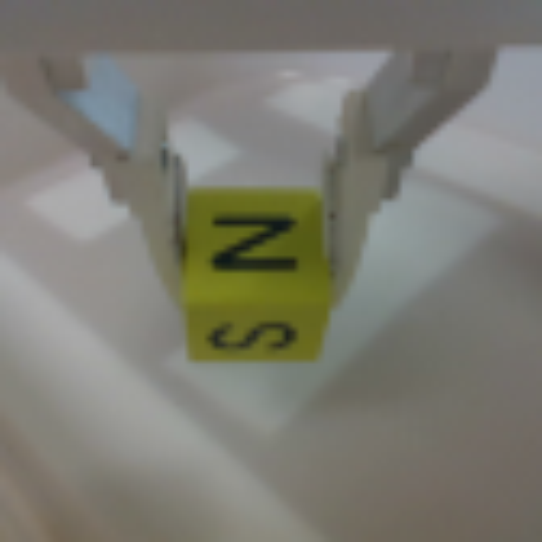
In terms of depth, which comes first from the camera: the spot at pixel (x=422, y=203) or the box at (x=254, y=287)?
It looks like the box at (x=254, y=287) is nearer.
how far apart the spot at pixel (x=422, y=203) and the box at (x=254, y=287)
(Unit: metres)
0.127 metres or so.
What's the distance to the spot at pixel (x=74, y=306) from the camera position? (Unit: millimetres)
It's roughly 262 millimetres from the lens.
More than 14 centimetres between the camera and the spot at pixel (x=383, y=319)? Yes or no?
yes
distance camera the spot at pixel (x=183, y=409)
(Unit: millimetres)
That's 220 millimetres.
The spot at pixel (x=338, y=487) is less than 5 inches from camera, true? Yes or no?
no
